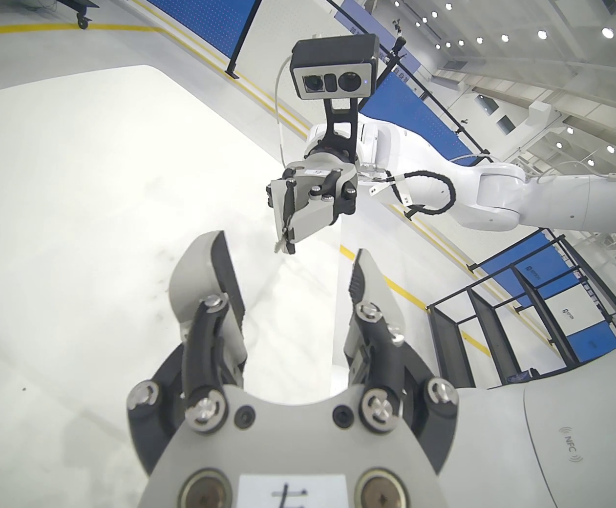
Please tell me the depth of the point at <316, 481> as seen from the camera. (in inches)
1.9 inches.
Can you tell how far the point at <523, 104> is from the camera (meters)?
It's 4.521 meters away.
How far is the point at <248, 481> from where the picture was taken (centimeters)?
Approximately 4.8 centimeters.
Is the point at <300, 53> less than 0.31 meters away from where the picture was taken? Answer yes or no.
yes
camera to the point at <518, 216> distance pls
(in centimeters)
Somewhere near 36.1 centimeters.
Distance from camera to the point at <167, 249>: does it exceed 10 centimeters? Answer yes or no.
yes
